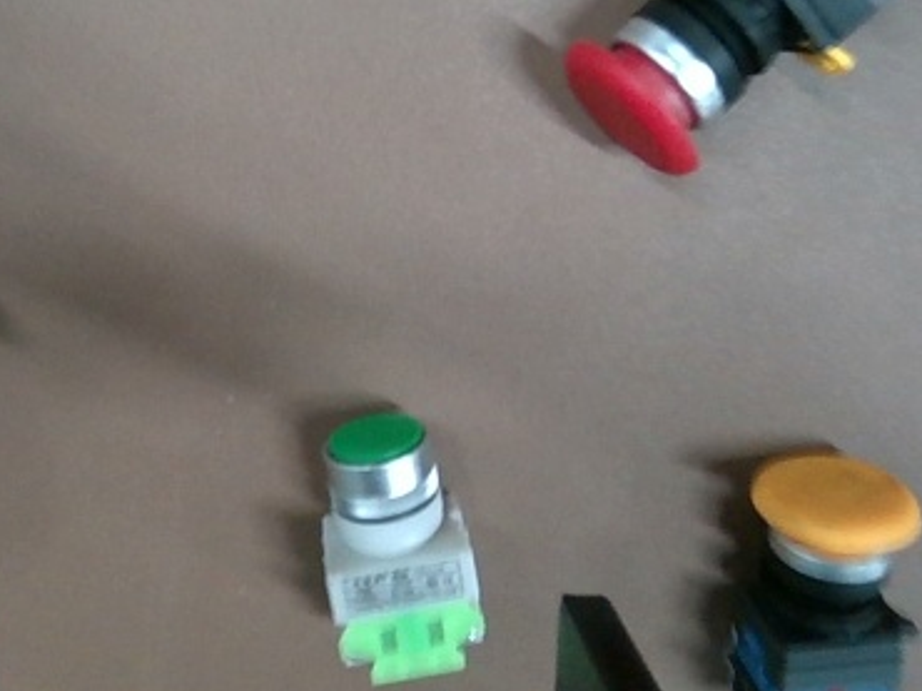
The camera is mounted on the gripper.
If the image were rotated a full 360 degrees, which side would the yellow-capped button at (828, 577) be on, right or left? right
Would a robot be mistaken if it reported that the yellow-capped button at (828, 577) appears left of the pale-green-bodied button at (399, 550) in the camera image? yes
